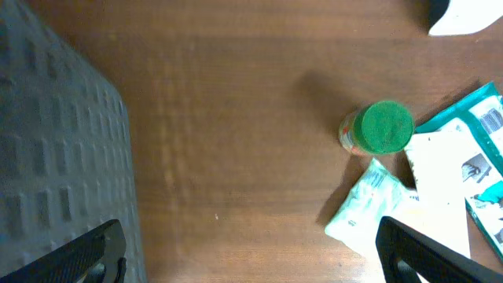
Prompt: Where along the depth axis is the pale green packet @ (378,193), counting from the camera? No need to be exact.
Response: around 35 cm

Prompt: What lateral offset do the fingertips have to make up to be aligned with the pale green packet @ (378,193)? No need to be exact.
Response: right 18 cm

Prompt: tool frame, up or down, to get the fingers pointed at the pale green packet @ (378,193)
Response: down

